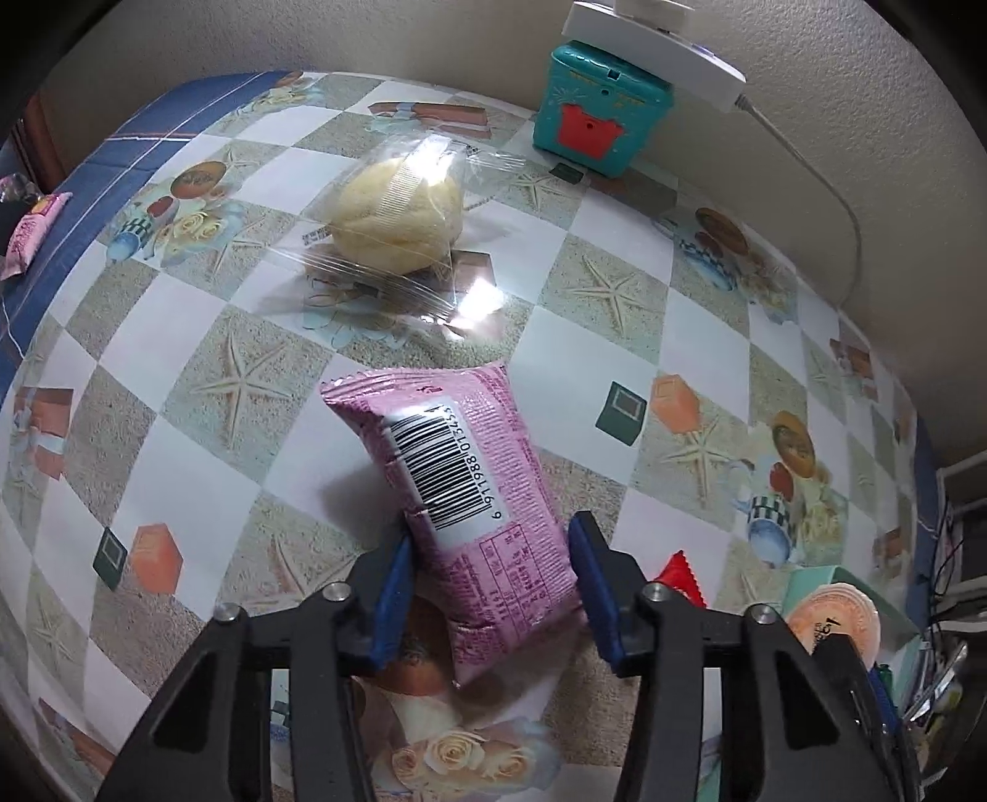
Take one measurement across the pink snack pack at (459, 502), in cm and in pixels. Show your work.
True span: about 4.1 cm
Endpoints: (410, 526), (538, 465)
Span in pixels = sqrt((538 - 410)^2 + (526 - 465)^2) = 142 px
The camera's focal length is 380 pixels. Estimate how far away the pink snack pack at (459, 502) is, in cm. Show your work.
Depth = focal length * true span / span in pixels = 380 * 4.1 / 142 = 11.0 cm
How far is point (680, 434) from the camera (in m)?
0.164
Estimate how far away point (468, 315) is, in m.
0.161
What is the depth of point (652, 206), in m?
0.222
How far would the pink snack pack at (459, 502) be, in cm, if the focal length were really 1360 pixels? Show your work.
Depth = focal length * true span / span in pixels = 1360 * 4.1 / 142 = 39.3 cm
